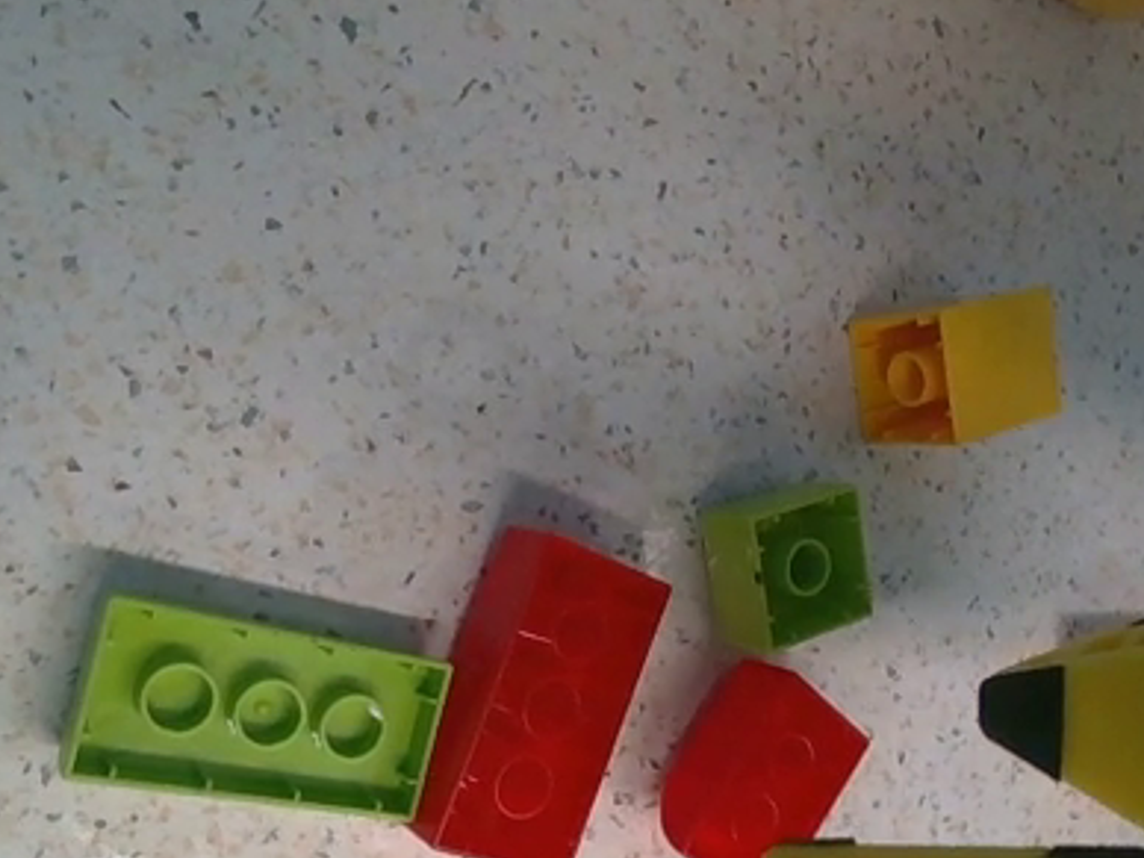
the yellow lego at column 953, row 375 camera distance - 26.3 centimeters
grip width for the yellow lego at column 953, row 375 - 3.1 centimeters
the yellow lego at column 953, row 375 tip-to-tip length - 4.7 centimeters
